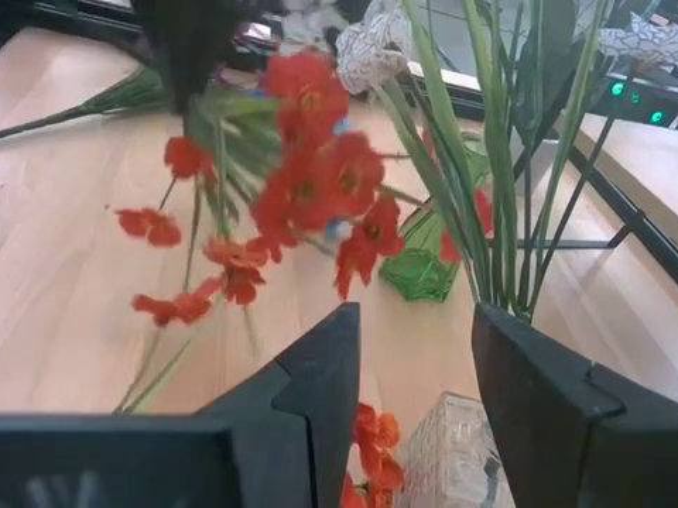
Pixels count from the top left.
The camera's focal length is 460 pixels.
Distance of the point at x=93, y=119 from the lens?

~16.8 inches

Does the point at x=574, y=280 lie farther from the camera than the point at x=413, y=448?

yes

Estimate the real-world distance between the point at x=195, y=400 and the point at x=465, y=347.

~7.6 inches

